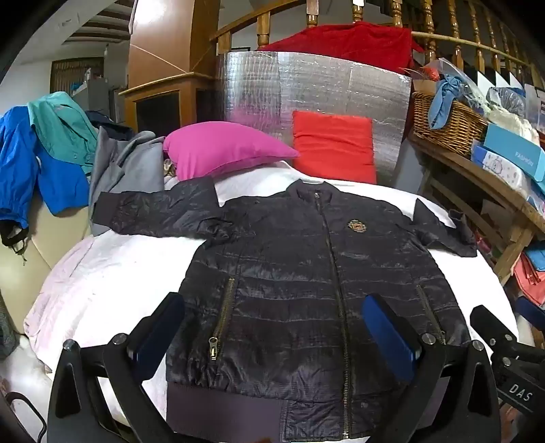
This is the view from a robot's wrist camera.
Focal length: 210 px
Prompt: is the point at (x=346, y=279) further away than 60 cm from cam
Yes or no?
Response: No.

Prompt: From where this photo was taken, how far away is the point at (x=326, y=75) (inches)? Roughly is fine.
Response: It's 31 in away.

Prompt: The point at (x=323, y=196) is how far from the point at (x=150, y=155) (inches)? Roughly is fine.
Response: ~23 in

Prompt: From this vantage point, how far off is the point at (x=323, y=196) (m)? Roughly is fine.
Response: That's 0.59 m.

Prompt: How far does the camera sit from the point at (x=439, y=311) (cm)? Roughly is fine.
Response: Around 25 cm.

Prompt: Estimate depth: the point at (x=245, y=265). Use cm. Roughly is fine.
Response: Roughly 34 cm from the viewpoint.

